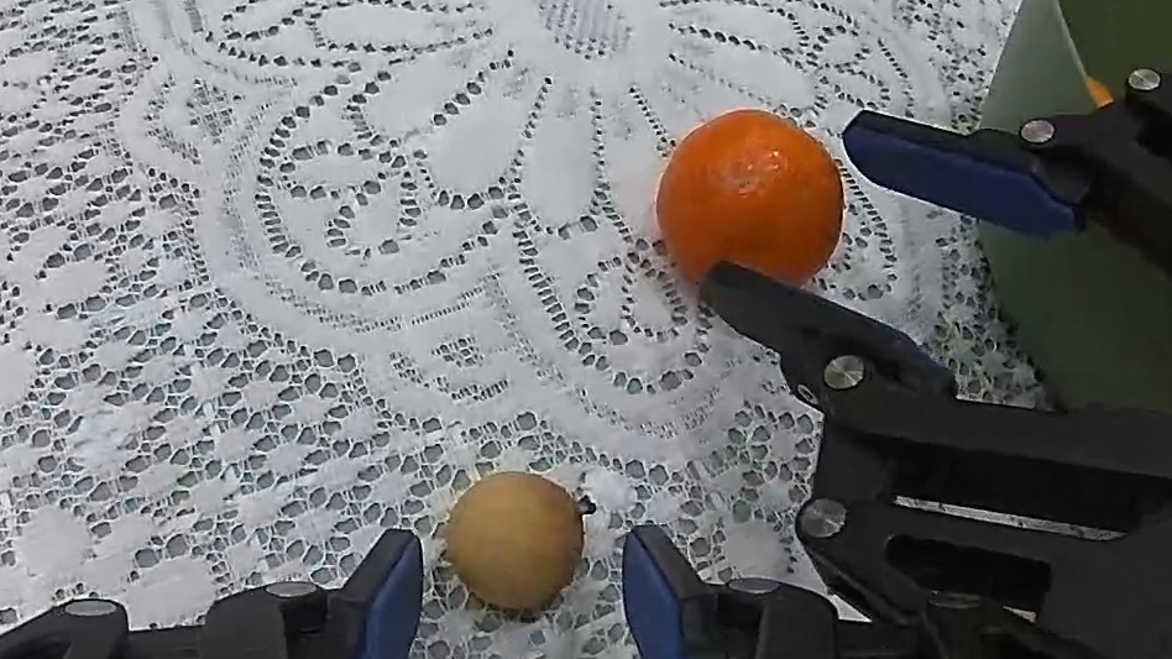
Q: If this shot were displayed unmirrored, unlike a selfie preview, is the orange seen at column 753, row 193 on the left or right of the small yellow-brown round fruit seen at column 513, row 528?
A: right
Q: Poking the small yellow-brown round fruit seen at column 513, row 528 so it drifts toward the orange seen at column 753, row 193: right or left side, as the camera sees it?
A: left
